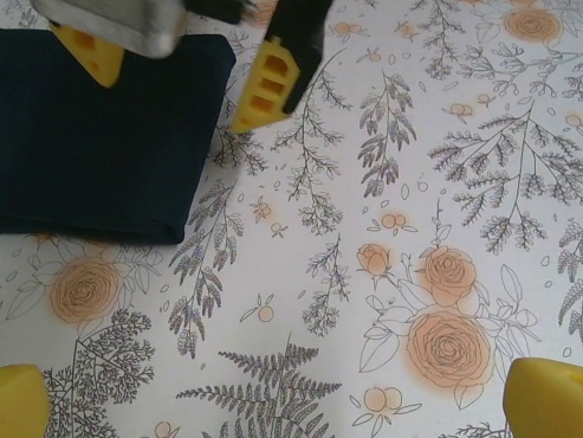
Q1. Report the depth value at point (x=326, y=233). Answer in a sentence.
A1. In this image, the depth of point (x=326, y=233) is roughly 0.262 m.

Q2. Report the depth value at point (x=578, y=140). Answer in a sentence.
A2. In this image, the depth of point (x=578, y=140) is roughly 0.287 m.

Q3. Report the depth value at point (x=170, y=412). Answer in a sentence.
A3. In this image, the depth of point (x=170, y=412) is roughly 0.215 m.

